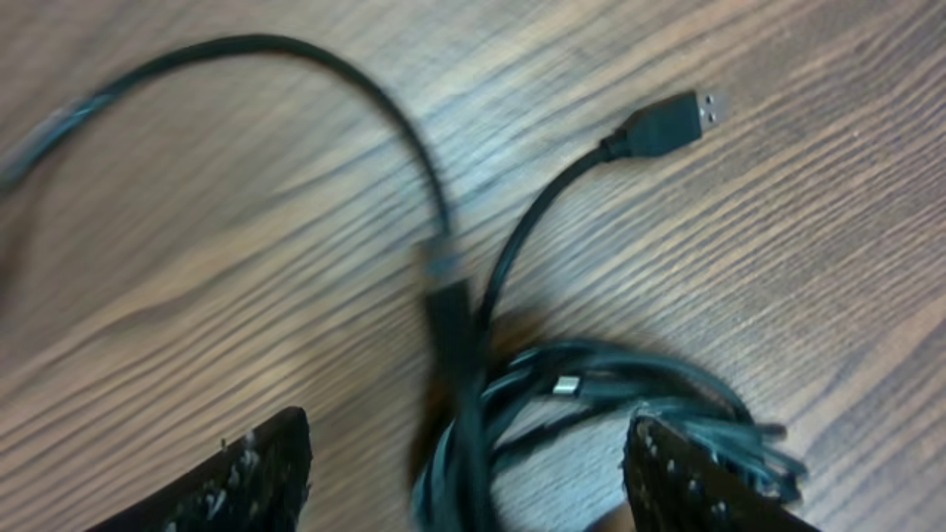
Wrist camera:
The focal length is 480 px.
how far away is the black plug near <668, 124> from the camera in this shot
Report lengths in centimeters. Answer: 16.3
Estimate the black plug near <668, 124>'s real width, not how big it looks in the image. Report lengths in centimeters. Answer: 1.8
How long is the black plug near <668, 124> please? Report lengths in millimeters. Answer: 44
